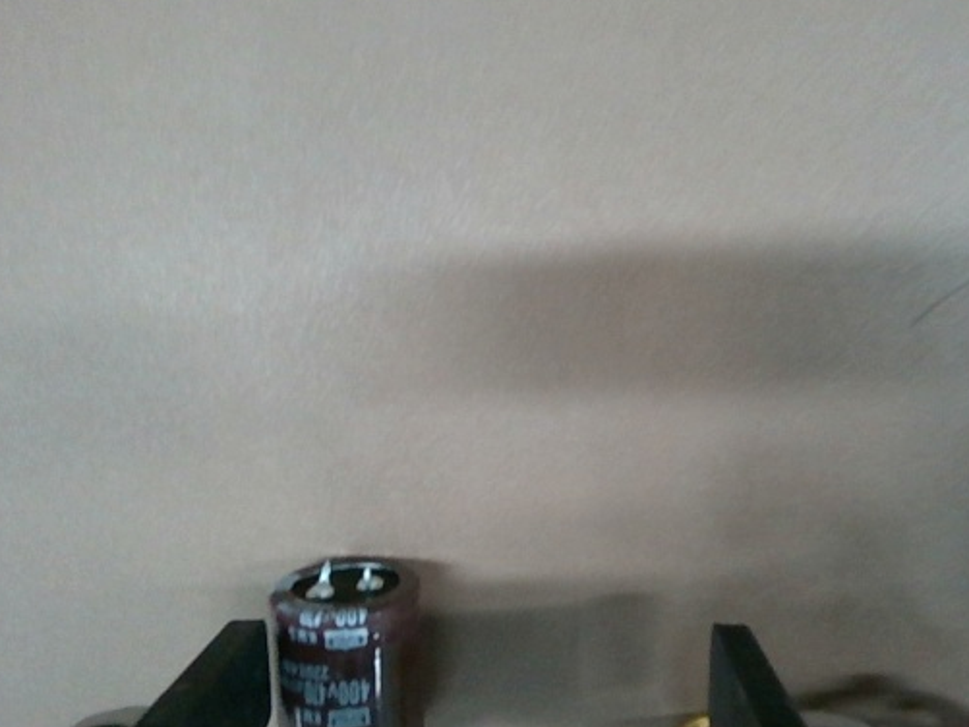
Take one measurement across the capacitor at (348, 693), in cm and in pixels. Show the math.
Actual size ≈ 2.7 cm
Opposite edges: (275, 697), (416, 691)
Size in the image = √((416 - 275)² + (697 - 691)²) = 141 px
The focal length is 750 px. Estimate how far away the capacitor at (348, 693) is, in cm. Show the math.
Depth = focal length × actual size / size in the image = 750 × 2.7 / 141 = 14.4 cm
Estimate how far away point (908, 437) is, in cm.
15.6
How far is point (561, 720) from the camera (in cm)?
17.0
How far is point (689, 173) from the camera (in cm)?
15.3
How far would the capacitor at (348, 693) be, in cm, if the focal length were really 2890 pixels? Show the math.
Depth = focal length × actual size / size in the image = 2890 × 2.7 / 141 = 55.3 cm
